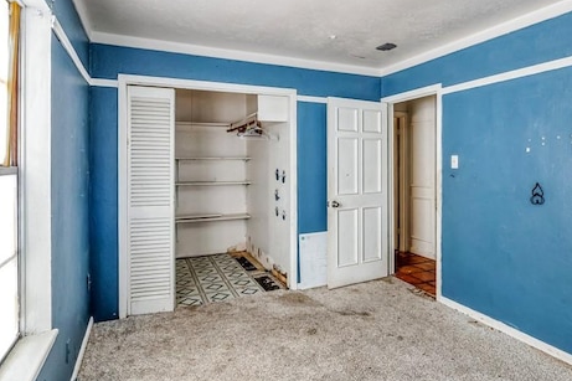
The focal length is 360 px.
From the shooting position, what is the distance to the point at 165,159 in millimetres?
3469

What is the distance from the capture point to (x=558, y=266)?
247 centimetres

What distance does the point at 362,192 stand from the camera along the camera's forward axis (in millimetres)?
4044

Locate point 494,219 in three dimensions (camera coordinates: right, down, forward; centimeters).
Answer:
(178, 24, 297)

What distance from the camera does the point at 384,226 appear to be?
421cm

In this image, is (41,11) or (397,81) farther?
(397,81)

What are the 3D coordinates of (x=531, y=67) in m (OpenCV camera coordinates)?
(1.87, -0.93, 2.55)

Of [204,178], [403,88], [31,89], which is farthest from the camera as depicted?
[204,178]

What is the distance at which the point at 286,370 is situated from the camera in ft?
8.19

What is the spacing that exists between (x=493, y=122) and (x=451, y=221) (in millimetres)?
1025

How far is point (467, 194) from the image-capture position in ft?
10.6

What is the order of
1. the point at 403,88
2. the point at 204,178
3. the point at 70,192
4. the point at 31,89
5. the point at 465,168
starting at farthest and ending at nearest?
1. the point at 204,178
2. the point at 403,88
3. the point at 465,168
4. the point at 70,192
5. the point at 31,89

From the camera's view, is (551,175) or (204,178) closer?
(551,175)

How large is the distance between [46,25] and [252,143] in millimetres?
3759

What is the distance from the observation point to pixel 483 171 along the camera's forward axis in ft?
9.98

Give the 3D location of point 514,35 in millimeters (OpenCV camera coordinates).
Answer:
(1829, -1240, 2671)

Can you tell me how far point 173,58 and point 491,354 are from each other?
3647mm

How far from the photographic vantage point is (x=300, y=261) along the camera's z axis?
4.04 m

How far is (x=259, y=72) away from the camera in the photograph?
377 centimetres

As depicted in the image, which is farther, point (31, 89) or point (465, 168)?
point (465, 168)

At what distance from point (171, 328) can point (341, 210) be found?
6.40 ft

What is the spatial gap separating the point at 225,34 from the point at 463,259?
2.99 meters

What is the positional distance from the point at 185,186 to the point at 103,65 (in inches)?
97.2
